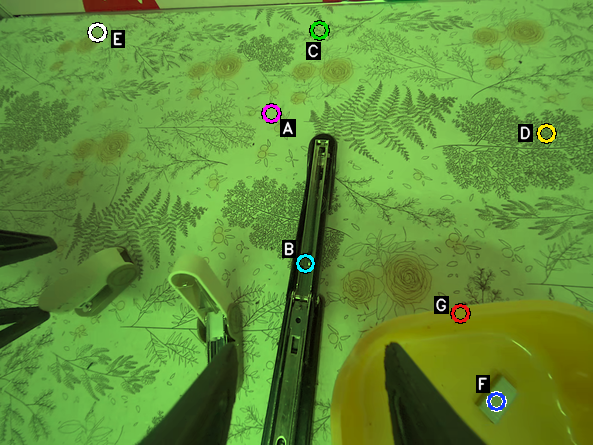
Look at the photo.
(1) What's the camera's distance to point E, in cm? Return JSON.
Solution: {"result_cm": 41.6}
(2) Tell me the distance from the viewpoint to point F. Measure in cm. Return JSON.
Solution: {"result_cm": 16.2}
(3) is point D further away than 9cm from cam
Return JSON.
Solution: {"result": true}
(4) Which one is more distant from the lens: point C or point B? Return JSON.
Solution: {"result": "point C"}
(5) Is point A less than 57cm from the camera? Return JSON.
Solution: {"result": true}
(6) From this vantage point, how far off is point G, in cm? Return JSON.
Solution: {"result_cm": 13.4}
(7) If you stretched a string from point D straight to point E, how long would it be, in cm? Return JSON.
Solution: {"result_cm": 62.8}
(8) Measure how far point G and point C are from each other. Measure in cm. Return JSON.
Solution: {"result_cm": 35.0}
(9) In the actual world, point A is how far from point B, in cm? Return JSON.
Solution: {"result_cm": 18.1}
